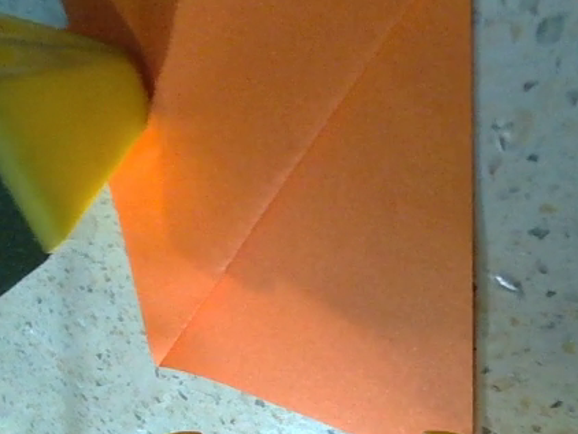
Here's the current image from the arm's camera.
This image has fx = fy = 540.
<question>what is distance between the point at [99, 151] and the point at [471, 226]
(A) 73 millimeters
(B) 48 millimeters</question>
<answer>(A) 73 millimeters</answer>
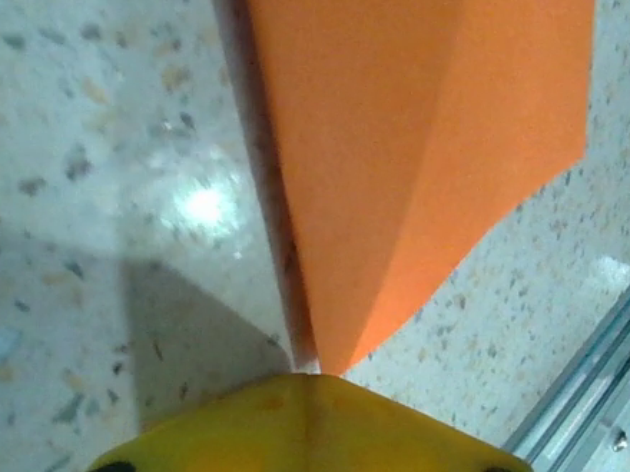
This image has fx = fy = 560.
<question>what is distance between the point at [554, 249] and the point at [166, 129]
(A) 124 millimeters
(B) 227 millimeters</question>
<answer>(A) 124 millimeters</answer>
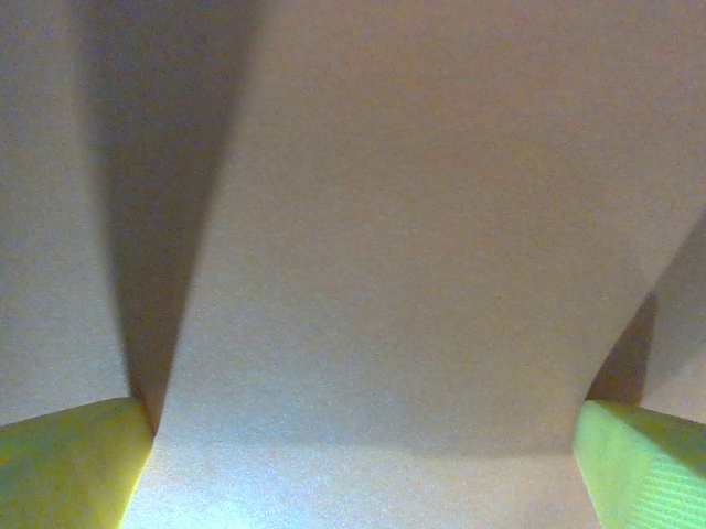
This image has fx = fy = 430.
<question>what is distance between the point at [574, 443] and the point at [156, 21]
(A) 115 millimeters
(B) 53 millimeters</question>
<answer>(A) 115 millimeters</answer>
